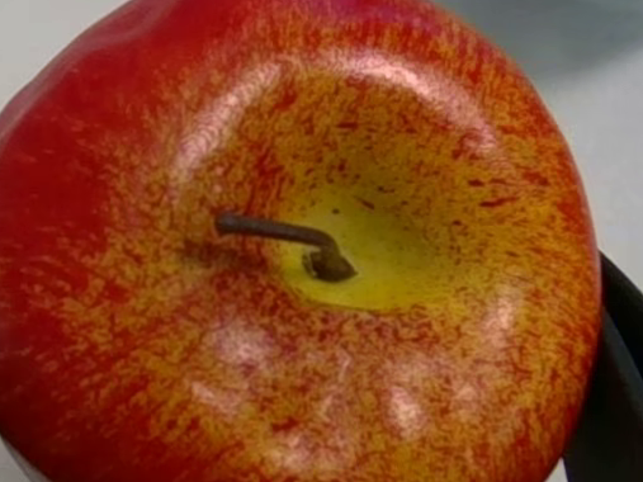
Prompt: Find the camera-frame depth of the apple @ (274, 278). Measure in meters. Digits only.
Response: 0.084

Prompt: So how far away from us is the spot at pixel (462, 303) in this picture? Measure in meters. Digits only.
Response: 0.088

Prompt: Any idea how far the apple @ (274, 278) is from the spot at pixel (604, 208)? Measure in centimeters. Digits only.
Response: 16.8

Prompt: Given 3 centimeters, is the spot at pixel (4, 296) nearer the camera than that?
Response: no

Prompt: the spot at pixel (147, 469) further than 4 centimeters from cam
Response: yes

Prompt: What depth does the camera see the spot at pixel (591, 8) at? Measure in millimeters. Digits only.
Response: 250

